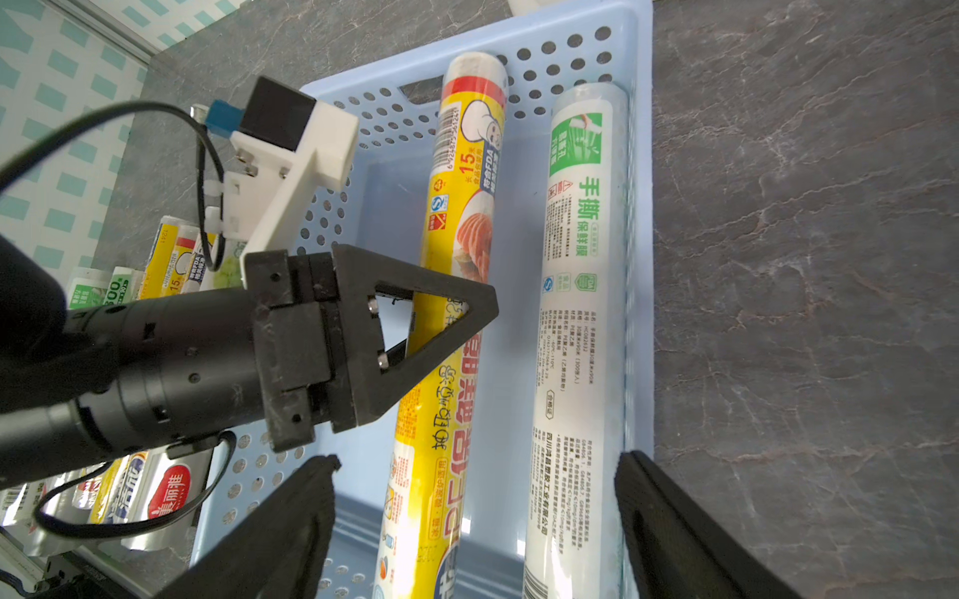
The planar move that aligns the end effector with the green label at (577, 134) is 6.1 cm to the right and 7.6 cm up.
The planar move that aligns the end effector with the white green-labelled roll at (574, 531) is 4.8 cm to the right and 8.0 cm down.
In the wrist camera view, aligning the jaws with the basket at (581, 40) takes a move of 6.2 cm to the right and 12.2 cm up.
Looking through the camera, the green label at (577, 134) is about 20.0 cm away.
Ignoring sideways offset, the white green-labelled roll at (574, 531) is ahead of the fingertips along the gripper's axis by 3.4 cm.
